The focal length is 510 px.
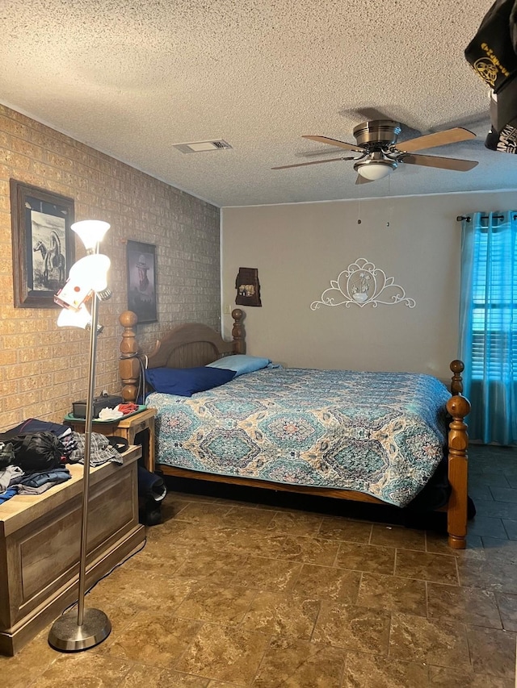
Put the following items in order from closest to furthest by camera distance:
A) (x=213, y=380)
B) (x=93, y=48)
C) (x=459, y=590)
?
(x=93, y=48), (x=459, y=590), (x=213, y=380)

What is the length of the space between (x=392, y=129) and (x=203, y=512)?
2598 millimetres

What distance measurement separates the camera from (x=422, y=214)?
4906 millimetres

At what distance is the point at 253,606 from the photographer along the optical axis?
2307mm

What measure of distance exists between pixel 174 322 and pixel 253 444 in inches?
67.7

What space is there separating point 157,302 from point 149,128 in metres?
1.54

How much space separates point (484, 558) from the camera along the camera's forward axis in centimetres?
273

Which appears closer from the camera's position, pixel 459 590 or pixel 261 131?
pixel 459 590

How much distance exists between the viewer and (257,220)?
17.8 ft

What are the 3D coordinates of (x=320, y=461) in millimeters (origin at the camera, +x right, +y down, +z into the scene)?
(374, 713, 3092)

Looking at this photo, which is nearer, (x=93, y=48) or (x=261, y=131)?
(x=93, y=48)

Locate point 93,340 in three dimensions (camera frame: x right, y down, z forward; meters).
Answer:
(-0.67, -0.01, 2.06)

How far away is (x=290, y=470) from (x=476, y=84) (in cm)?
229

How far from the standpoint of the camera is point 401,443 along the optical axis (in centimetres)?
291

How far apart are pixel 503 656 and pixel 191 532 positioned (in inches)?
67.6

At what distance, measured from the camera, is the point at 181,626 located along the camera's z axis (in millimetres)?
2162

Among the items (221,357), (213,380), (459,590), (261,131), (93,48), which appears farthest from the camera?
(221,357)

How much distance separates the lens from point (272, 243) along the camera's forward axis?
5410 millimetres

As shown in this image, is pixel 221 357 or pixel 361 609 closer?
pixel 361 609

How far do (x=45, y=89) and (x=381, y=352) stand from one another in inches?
148

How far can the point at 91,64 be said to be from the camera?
2.19 meters

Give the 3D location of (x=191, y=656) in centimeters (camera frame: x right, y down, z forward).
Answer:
(-26, 121, 198)

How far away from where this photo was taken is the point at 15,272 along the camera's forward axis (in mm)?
2697
